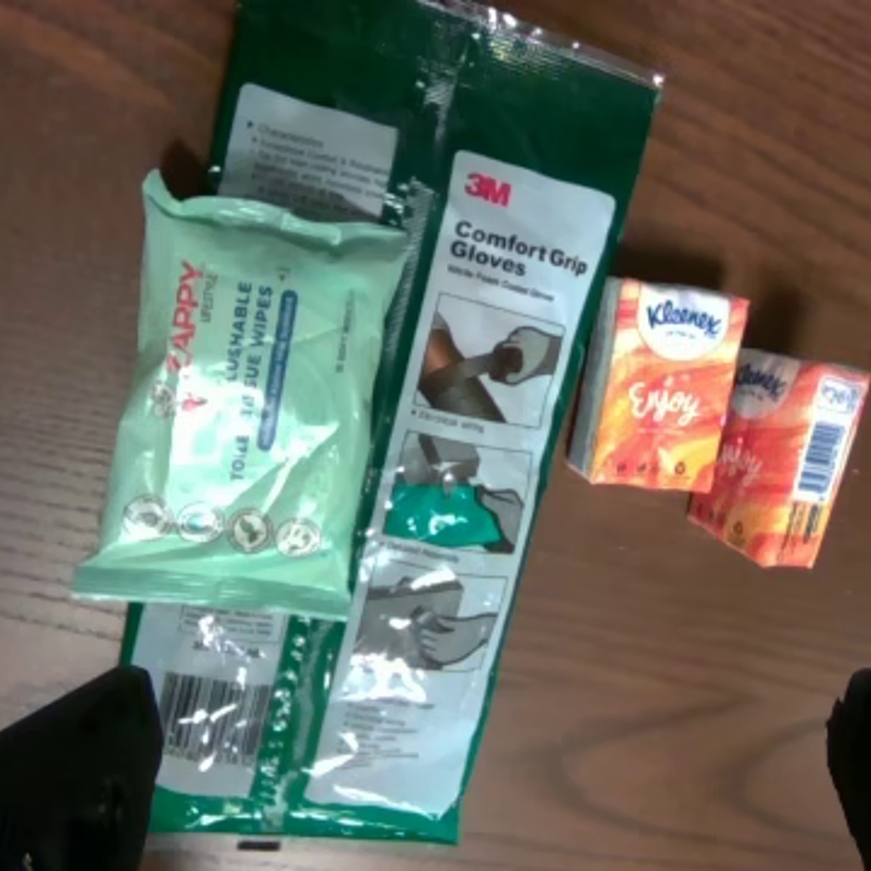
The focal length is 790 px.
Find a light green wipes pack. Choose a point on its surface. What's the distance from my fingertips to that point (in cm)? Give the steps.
Where the fingertips would meet: at (484, 715), depth ≈ 9.5 cm
Light green wipes pack: at (267, 291), depth ≈ 22.6 cm
Forward = object depth - fingertip depth = 22.6 - 9.5 = 13.1 cm
Right of the fingertips ≈ -6.4 cm
Down from the fingertips ≈ -7.6 cm
Distance = sqrt(forward^2 + right^2 + down^2) = sqrt(13.1^2 + (-6.4)^2 + (-7.6)^2) = 16.4 cm
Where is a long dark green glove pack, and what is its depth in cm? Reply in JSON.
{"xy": [422, 119], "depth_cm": 24.9}
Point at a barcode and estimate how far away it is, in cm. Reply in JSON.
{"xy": [211, 710], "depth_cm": 27.2}
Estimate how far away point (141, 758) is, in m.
0.095
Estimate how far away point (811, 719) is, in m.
0.372
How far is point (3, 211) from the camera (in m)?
0.233
